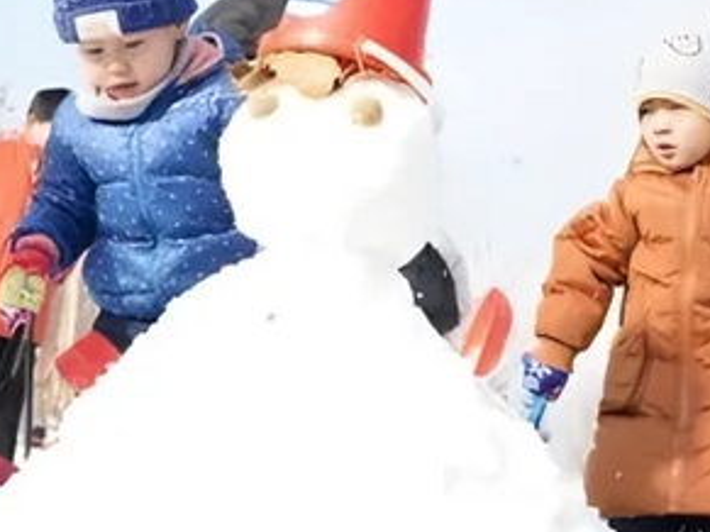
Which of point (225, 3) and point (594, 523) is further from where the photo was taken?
point (225, 3)

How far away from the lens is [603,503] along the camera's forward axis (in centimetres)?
344

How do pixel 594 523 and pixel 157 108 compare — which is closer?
pixel 594 523

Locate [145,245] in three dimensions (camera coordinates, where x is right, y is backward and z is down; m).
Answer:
(-0.45, -3.62, -0.04)

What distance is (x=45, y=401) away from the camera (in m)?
14.6

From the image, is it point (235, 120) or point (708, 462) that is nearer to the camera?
point (235, 120)

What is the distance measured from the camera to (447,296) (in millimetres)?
3995

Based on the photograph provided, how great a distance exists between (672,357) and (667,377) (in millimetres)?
43

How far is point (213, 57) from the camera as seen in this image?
3.71 metres

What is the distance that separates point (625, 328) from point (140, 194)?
1083 mm

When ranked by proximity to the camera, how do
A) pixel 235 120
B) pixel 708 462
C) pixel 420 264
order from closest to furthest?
pixel 235 120 → pixel 708 462 → pixel 420 264

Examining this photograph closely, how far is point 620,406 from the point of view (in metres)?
3.43

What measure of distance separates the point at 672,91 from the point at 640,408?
69 cm

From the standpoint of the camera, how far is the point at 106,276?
3693mm

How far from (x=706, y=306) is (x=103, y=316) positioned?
1348 mm

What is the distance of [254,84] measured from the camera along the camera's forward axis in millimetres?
2544

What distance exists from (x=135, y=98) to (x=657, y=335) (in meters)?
1.23

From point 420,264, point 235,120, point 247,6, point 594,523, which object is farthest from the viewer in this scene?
point 247,6

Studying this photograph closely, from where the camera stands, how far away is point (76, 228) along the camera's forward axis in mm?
3719

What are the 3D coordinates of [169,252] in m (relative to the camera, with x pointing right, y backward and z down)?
(-0.40, -3.57, -0.03)

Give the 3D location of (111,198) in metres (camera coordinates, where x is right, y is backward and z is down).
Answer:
(-0.53, -3.63, -0.15)

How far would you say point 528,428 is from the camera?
2.05 metres

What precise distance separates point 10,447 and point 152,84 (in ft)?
7.68
